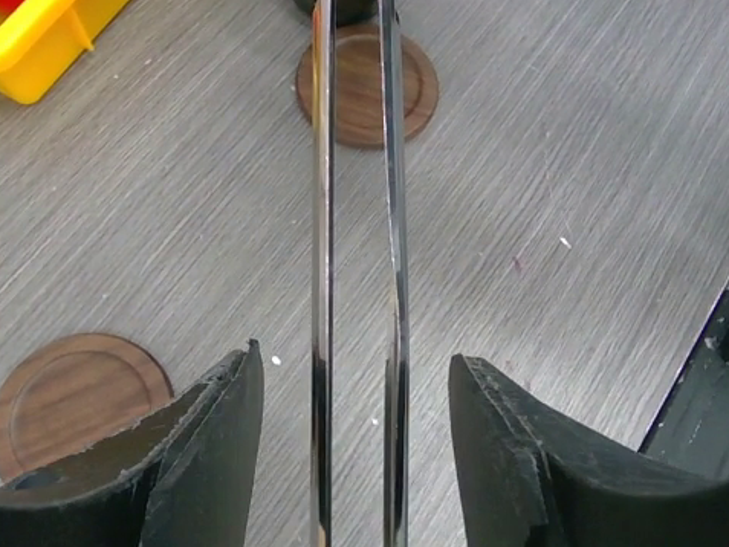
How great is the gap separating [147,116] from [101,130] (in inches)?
1.09

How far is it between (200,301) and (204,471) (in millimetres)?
249

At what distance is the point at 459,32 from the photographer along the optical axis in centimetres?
40.7

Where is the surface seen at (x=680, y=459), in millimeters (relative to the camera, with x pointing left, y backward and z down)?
(-175, -324, 103)

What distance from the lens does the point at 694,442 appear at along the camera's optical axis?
12.91 inches

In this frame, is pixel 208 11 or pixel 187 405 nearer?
pixel 187 405

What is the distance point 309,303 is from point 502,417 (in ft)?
0.797

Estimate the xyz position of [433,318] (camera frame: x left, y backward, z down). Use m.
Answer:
(-0.039, -0.339, 0.026)

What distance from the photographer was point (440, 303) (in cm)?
34.3

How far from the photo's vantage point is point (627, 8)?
43.0cm

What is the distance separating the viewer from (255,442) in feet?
0.446

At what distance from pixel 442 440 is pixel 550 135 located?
207mm

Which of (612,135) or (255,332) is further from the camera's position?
(612,135)

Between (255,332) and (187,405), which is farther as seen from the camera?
(255,332)

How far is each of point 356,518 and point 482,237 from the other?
0.174 metres

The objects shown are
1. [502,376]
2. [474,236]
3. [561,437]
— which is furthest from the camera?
[474,236]

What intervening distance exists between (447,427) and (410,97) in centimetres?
20.2

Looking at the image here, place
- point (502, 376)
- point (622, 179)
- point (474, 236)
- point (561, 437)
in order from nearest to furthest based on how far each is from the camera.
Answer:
point (561, 437) → point (502, 376) → point (474, 236) → point (622, 179)

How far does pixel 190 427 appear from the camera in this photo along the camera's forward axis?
0.310 feet

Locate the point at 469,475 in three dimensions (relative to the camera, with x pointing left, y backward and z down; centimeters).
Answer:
(-2.2, -12.1, 4.1)

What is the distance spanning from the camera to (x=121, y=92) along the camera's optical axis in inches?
14.54

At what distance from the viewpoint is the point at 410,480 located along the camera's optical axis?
1.010 ft

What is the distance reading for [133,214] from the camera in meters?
0.344
